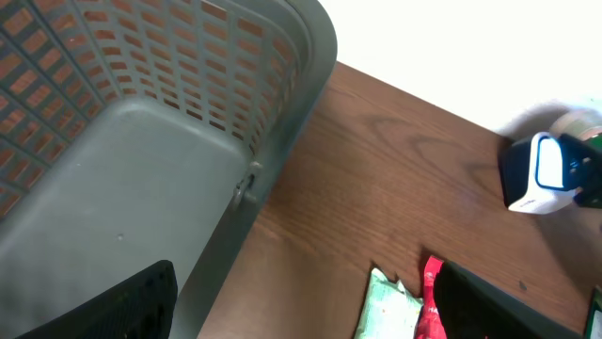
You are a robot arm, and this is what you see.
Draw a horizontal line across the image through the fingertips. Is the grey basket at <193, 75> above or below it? above
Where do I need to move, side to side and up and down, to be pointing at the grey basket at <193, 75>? left by 5.2 in, up by 0.5 in
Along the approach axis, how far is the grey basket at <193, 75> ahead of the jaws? approx. 12.1 in
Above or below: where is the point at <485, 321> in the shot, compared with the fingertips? below
